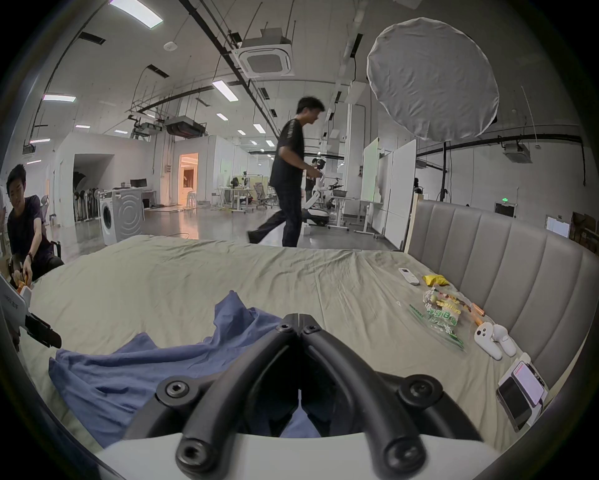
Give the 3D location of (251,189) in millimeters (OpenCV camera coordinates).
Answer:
(-1679, -1750, 5880)

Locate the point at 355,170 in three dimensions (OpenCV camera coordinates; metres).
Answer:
(1.847, -2.301, 5.368)

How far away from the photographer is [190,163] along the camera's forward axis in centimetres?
622.6

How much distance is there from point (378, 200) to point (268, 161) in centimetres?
538.3

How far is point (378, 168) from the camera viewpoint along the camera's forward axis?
3690 millimetres

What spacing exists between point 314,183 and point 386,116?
16.213ft

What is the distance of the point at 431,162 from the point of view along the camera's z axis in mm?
6491

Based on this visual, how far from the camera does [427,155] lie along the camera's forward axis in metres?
6.81

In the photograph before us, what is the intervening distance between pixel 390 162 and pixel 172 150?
8.14 m

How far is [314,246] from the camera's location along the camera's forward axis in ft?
8.64

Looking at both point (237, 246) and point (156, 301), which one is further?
point (237, 246)

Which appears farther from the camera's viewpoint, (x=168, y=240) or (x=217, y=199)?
(x=217, y=199)

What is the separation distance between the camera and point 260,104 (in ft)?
17.84

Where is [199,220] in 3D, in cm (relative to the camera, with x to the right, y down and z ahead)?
(-262.6, -51.2, 413.8)

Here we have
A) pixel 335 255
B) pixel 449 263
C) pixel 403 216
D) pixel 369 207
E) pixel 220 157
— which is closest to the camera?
pixel 449 263

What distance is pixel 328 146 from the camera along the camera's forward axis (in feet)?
22.45

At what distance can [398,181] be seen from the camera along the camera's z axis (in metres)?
2.68

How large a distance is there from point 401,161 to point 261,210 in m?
4.60

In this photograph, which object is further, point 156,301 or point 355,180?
point 355,180

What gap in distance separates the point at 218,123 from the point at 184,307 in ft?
27.57

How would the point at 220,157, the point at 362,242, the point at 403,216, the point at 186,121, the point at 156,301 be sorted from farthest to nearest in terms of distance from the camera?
1. the point at 220,157
2. the point at 186,121
3. the point at 362,242
4. the point at 403,216
5. the point at 156,301

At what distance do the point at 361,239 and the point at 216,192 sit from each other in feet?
19.01

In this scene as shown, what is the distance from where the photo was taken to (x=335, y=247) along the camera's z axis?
268.4 centimetres
